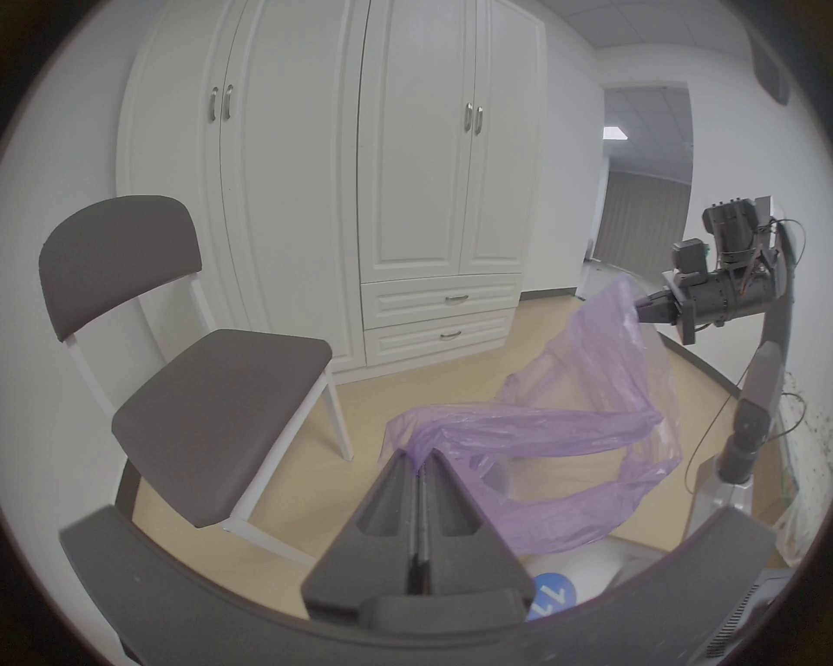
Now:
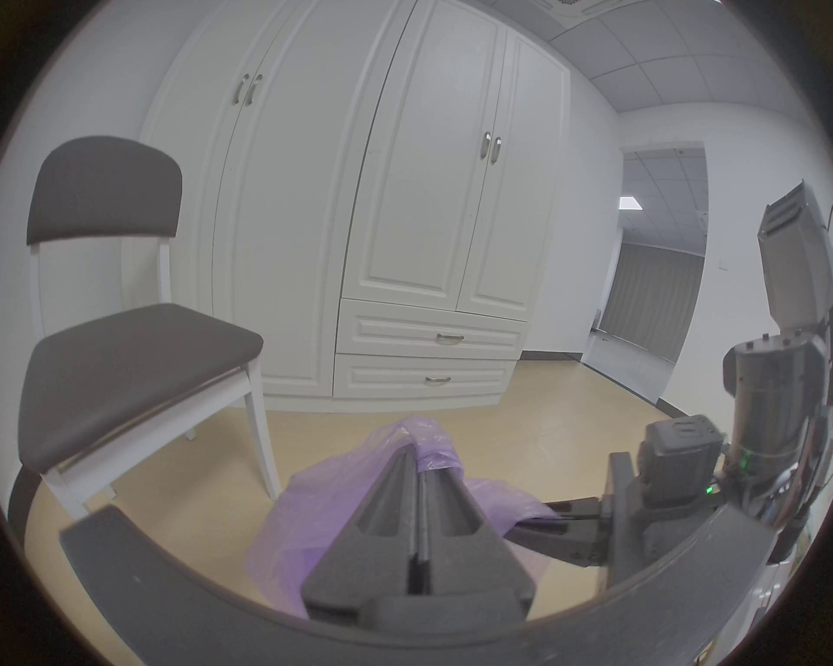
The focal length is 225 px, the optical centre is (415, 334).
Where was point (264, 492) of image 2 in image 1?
[339, 456]
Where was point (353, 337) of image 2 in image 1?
[376, 314]
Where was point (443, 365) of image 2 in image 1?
[453, 322]
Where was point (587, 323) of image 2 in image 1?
[580, 255]
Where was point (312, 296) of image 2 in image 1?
[336, 288]
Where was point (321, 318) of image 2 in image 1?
[347, 305]
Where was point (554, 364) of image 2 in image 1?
[551, 301]
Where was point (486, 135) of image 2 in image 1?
[467, 107]
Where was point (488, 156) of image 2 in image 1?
[472, 128]
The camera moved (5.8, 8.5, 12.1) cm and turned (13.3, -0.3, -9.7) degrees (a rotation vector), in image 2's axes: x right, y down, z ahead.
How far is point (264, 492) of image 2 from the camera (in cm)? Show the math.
Match in image 1: (339, 456)
Lens distortion: too large to triangulate
Depth by eye ≈ 43.1 cm
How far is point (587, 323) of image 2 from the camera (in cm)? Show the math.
Match in image 1: (580, 255)
Lens distortion: too large to triangulate
Depth by eye ≈ 197.4 cm
